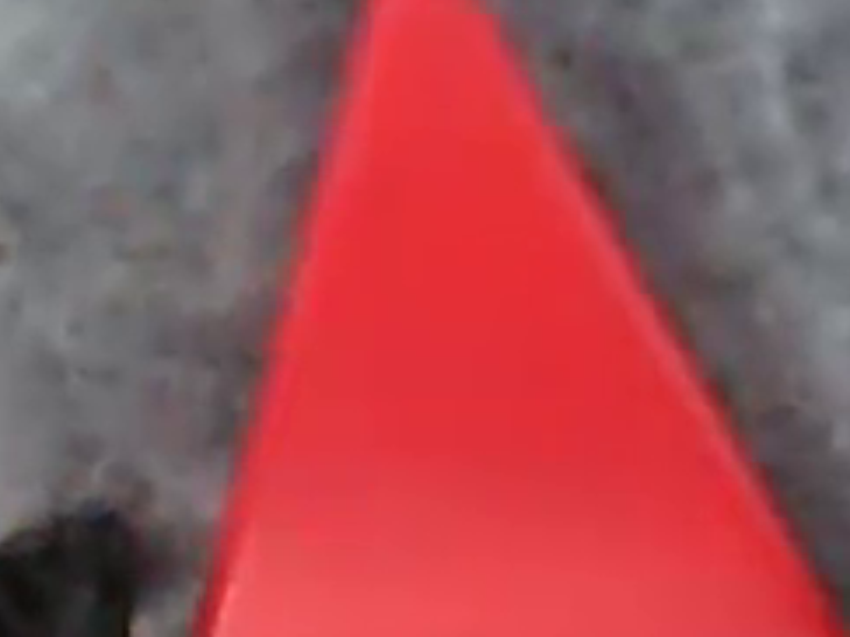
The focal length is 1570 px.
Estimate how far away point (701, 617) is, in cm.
10.7
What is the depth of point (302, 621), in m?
0.108
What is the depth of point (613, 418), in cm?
10.0
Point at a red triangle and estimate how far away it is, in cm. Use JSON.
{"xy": [512, 624], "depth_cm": 10.8}
